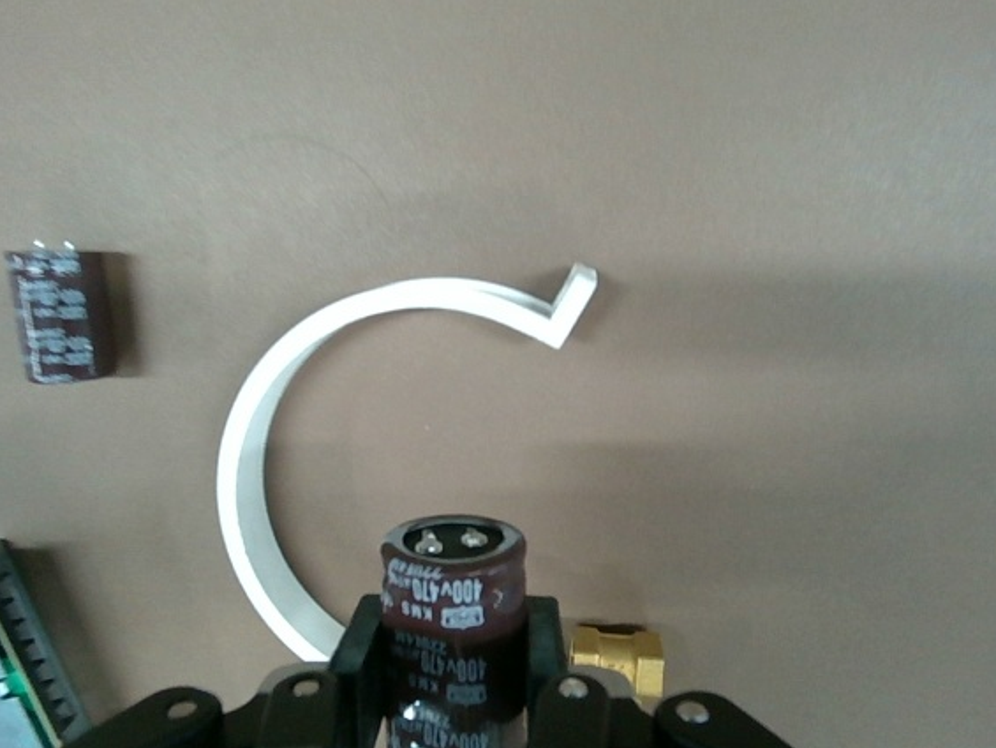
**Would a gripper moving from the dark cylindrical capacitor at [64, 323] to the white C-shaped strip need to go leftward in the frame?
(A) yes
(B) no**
(B) no

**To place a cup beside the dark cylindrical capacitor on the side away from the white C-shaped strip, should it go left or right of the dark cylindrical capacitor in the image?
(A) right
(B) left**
(B) left

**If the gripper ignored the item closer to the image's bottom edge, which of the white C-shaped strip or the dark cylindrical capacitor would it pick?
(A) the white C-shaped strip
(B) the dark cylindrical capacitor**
(B) the dark cylindrical capacitor

